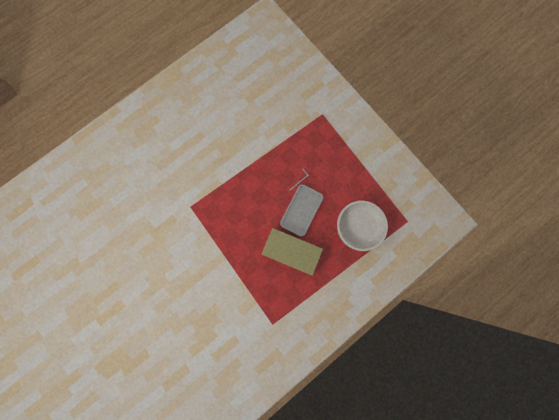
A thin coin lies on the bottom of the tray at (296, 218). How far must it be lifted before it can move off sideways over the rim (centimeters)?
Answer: 0.8
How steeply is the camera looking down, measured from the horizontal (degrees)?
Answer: 81
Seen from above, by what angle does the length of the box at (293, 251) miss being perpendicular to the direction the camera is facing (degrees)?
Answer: 22
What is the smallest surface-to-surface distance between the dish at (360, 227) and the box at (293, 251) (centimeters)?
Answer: 3.4
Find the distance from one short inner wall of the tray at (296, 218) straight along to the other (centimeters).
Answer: 7.8
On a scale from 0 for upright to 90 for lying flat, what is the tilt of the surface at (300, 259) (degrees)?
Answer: 90
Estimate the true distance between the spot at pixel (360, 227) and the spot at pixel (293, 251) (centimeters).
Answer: 12.5
